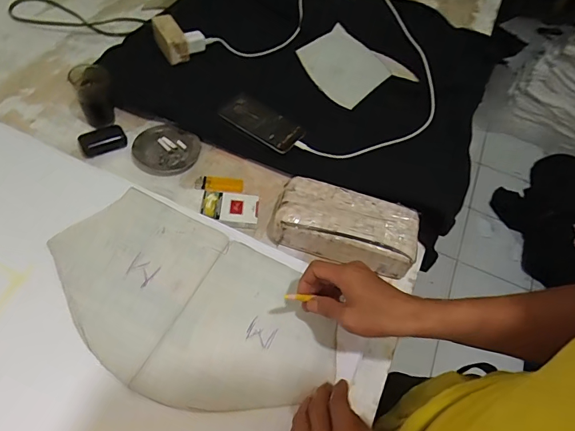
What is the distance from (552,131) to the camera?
205.1 cm

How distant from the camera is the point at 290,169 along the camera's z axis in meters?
0.724

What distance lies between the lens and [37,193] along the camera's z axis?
1.996ft

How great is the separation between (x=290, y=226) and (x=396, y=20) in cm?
57.3

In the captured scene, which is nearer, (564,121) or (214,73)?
(214,73)

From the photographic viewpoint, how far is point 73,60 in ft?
2.759

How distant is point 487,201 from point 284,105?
4.352ft

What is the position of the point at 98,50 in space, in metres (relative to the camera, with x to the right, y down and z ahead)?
(-0.407, -0.356, 0.861)

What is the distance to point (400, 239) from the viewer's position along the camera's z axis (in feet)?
1.966

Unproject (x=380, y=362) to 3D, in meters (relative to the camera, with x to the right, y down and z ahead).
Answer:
(0.127, 0.201, 0.554)

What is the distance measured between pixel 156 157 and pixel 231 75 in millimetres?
276

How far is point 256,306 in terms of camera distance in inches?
21.26

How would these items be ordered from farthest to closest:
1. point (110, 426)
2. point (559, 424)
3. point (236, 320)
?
1. point (236, 320)
2. point (110, 426)
3. point (559, 424)

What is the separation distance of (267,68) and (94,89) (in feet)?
1.141

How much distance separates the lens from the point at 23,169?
2.040 feet

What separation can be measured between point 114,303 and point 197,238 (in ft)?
0.459

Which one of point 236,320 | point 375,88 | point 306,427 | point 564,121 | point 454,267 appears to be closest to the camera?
point 306,427

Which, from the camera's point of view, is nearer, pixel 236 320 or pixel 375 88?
pixel 236 320

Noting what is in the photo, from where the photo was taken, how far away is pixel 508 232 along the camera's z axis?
173.5 cm

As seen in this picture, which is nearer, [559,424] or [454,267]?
[559,424]

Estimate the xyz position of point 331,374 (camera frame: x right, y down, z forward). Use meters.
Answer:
(0.055, 0.199, 0.505)

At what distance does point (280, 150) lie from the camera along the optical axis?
0.702 metres

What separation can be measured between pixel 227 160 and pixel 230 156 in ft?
0.043
